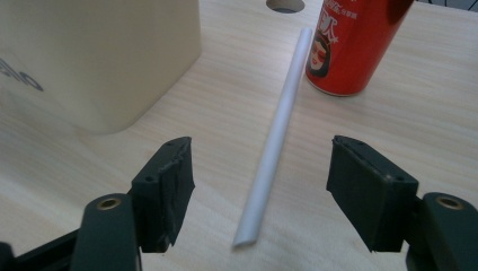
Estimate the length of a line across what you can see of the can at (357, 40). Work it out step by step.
Real span ≈ 5.6 cm
Opposite edges: (319, 18), (384, 55)
Apparent span = sqrt((384 - 319)^2 + (55 - 18)^2) = 75 px
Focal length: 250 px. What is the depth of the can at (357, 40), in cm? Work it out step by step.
Depth = focal length * real span / apparent span = 250 * 5.6 / 75 = 18.7 cm
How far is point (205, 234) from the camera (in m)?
0.15
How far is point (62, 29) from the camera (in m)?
0.12
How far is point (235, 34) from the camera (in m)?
0.27
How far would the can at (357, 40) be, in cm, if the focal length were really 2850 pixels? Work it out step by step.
Depth = focal length * real span / apparent span = 2850 * 5.6 / 75 = 212.8 cm
